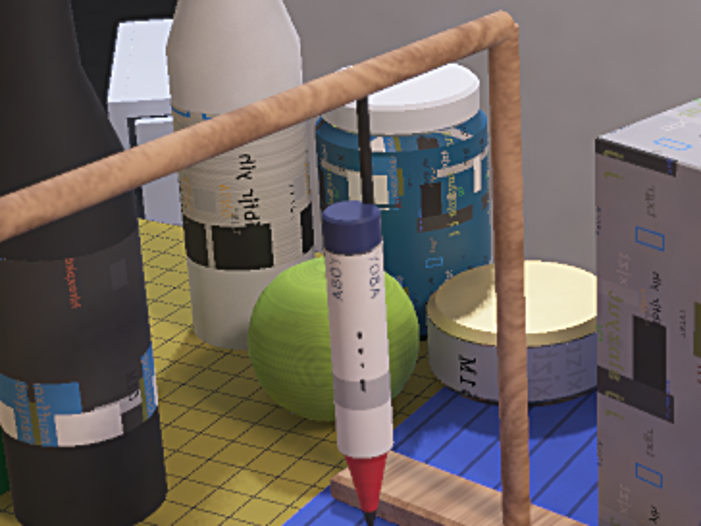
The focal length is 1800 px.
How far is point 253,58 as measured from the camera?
0.788m

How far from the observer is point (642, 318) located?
0.620 m

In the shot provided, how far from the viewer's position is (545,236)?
4.233 ft

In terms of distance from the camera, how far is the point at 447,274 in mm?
822

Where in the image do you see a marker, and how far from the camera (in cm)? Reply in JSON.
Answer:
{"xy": [359, 345], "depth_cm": 56.2}

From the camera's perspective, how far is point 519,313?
626mm

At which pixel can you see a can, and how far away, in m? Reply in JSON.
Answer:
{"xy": [547, 334], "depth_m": 0.756}

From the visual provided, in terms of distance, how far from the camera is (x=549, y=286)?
2.622ft

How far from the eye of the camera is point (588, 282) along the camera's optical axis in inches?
31.51

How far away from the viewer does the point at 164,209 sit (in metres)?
1.818

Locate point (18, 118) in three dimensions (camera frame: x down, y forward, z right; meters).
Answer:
(-0.051, 0.643, -0.116)
